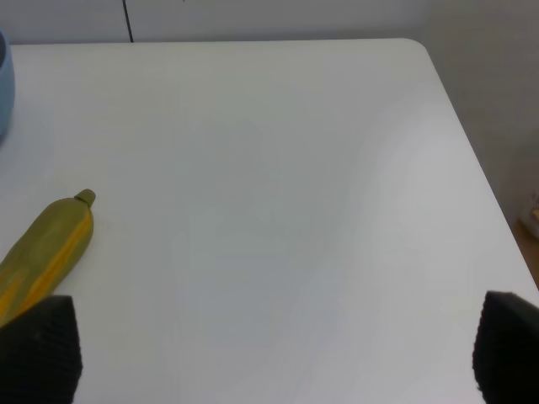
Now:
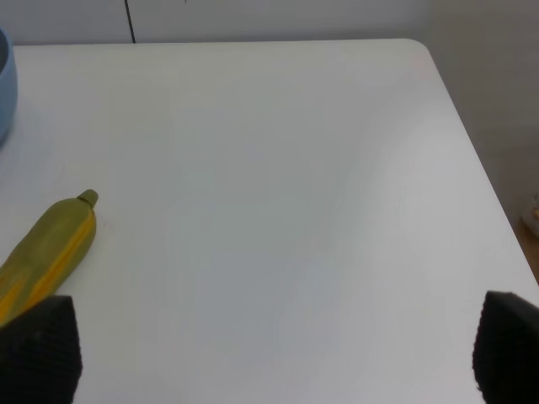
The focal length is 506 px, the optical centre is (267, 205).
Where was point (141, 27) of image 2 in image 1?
[139, 26]
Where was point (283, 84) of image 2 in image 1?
[281, 84]
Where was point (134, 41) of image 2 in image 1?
[132, 40]
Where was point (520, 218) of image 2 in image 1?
[518, 218]
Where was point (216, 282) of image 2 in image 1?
[214, 282]
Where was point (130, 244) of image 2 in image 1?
[127, 244]
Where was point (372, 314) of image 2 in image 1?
[371, 314]
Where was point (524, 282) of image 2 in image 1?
[522, 282]
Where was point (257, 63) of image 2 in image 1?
[255, 63]
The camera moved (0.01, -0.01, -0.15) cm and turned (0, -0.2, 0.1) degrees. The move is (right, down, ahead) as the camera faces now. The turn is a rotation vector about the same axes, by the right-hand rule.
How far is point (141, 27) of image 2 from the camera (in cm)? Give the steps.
Same point in image 1: (139, 26)
Lens distortion: small
Corrected for the turn = (139, 26) rotated by (0, 0.2, -0.1) degrees = (141, 26)
Disparity in y = 26 - 27 = -1 px, too small to triangulate
Depth: about 65.8 cm
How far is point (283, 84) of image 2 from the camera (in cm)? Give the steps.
Same point in image 1: (281, 84)
Lens distortion: small
Corrected for the turn = (281, 84) rotated by (0, 0.2, -0.1) degrees = (283, 84)
Disparity in x = 283 - 283 = 0 px, too small to triangulate
Depth: about 63.0 cm
